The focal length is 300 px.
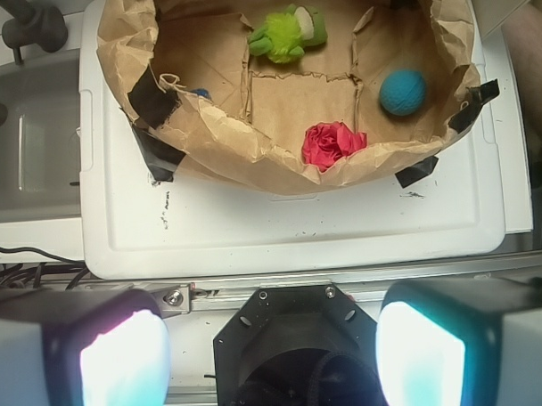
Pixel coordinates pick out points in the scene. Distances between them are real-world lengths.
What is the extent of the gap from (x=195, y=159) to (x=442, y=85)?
0.223m

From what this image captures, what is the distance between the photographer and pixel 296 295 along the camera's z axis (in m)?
0.260

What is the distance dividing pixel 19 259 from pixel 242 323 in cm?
25.7

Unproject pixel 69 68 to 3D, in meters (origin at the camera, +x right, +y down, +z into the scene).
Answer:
(-0.224, -0.151, 0.304)

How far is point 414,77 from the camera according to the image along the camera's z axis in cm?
25.1

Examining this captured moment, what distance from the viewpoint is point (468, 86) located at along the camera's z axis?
176mm

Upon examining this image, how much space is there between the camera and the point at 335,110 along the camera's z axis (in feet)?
0.940

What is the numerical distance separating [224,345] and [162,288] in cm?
7.6

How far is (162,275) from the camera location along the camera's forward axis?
275 millimetres

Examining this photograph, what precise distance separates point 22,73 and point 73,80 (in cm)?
6.7

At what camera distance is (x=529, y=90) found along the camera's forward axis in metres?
0.406

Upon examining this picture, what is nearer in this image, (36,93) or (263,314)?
(263,314)

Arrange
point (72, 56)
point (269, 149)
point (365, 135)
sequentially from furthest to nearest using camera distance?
point (72, 56)
point (365, 135)
point (269, 149)

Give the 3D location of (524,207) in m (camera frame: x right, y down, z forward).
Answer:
(0.255, 0.005, 0.282)

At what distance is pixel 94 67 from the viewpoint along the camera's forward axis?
0.284 meters

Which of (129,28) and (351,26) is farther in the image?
(351,26)

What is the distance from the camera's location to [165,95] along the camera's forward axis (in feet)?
0.517

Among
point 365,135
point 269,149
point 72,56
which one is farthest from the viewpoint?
point 72,56

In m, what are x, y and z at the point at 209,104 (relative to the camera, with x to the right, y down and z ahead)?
(-0.034, -0.054, 0.161)

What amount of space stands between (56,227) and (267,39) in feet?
0.948

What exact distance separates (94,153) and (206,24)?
0.554 feet

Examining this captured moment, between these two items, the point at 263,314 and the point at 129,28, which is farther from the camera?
the point at 263,314

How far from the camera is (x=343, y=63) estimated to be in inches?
11.30
